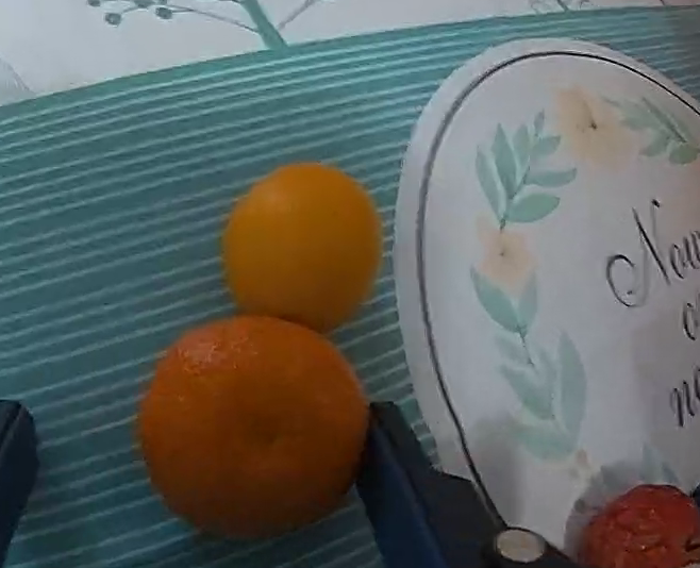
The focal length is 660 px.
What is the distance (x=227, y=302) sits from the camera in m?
0.14

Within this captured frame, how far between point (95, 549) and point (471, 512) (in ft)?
0.23

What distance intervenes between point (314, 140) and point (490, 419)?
0.268ft

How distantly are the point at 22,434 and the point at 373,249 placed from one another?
75 mm

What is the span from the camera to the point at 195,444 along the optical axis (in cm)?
9.8

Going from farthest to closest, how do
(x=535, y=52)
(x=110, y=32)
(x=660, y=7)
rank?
(x=660, y=7)
(x=535, y=52)
(x=110, y=32)

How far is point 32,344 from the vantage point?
4.80 inches

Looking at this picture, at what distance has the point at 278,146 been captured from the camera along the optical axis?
0.526 feet

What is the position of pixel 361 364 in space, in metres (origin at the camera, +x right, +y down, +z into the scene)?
(0.003, 0.018, 0.145)

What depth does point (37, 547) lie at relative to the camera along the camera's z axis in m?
0.11

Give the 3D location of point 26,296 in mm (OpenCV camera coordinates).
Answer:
(-67, 3, 125)

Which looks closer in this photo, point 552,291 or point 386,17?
point 552,291

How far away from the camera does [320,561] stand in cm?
12.6

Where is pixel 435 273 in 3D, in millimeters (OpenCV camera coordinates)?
(21, -2, 161)

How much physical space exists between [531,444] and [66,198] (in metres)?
0.12

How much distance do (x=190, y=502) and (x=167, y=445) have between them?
0.035 feet

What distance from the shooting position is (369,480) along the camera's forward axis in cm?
11.1

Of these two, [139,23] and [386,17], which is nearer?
[139,23]

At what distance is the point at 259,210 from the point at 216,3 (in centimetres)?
8.7

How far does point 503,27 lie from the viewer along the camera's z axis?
0.695 ft

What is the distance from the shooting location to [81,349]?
0.12 m

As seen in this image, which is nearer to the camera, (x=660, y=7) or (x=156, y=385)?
(x=156, y=385)

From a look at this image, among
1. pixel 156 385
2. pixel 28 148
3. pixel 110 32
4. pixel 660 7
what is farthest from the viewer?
pixel 660 7
